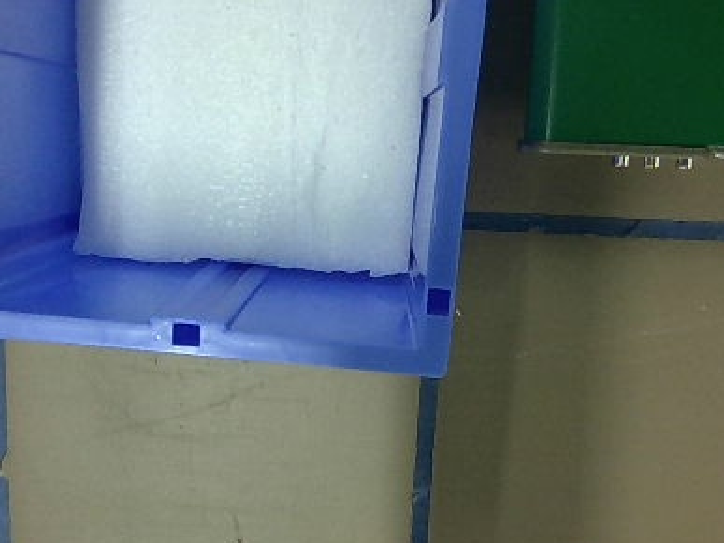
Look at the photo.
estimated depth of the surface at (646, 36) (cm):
38
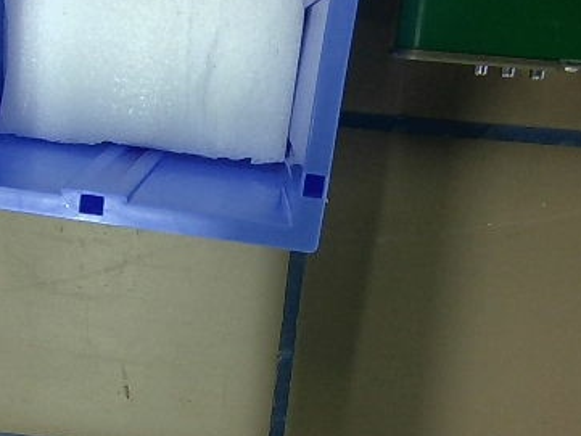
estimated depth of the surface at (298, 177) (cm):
35
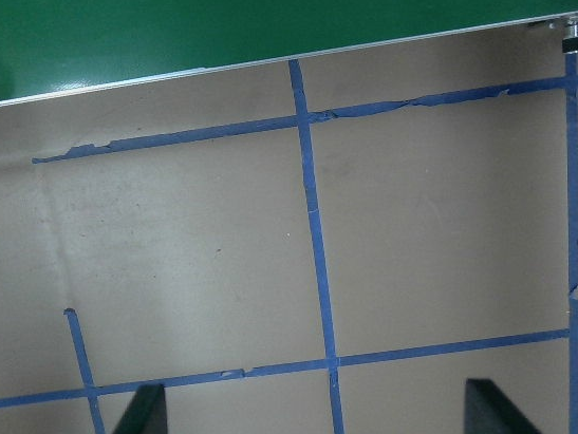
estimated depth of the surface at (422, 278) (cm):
47
